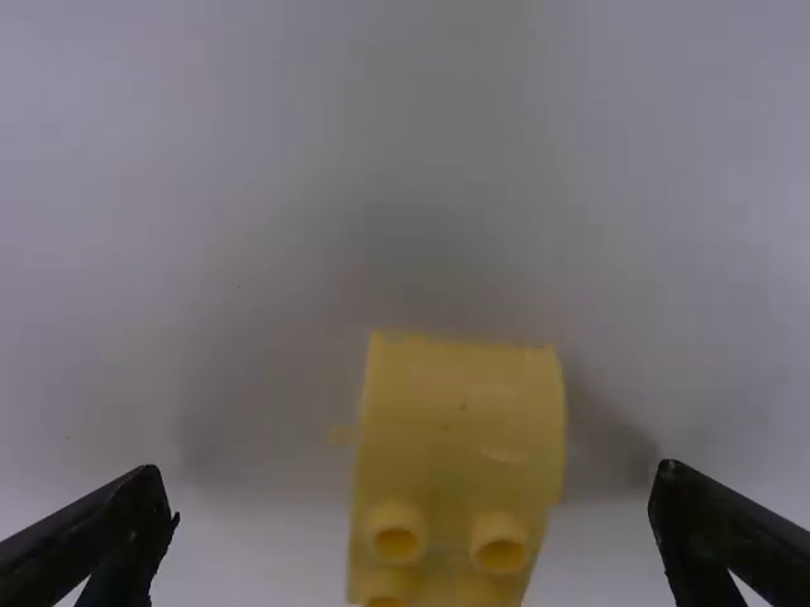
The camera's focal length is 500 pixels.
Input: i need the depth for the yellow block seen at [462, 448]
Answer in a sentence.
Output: The yellow block seen at [462, 448] sits 75 millimeters from the camera.
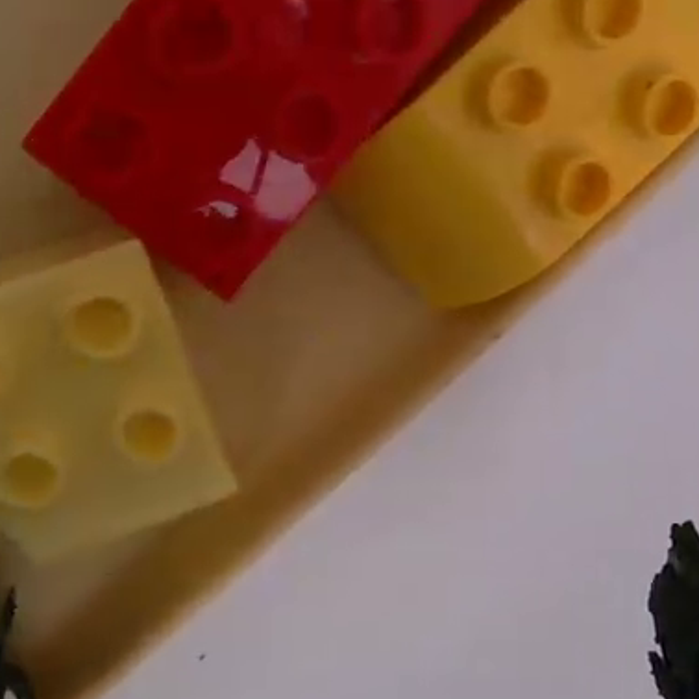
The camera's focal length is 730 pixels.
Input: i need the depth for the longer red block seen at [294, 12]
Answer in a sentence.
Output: The longer red block seen at [294, 12] sits 85 millimeters from the camera.
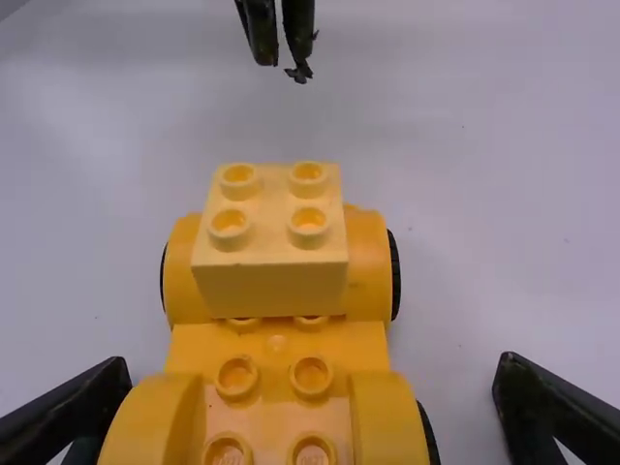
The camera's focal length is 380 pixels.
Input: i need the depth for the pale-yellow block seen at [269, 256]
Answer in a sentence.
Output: The pale-yellow block seen at [269, 256] sits 80 millimeters from the camera.
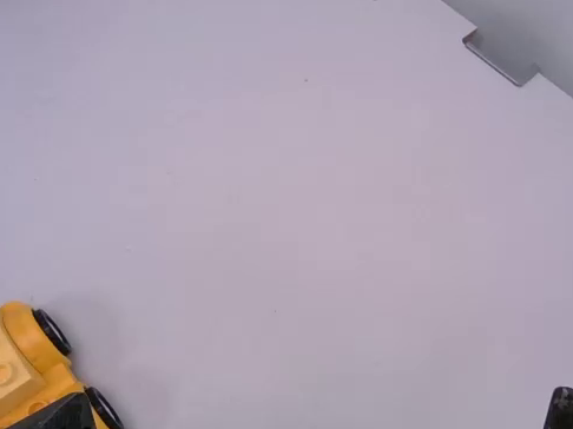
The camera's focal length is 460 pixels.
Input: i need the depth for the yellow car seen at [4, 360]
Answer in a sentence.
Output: The yellow car seen at [4, 360] sits 192 millimeters from the camera.
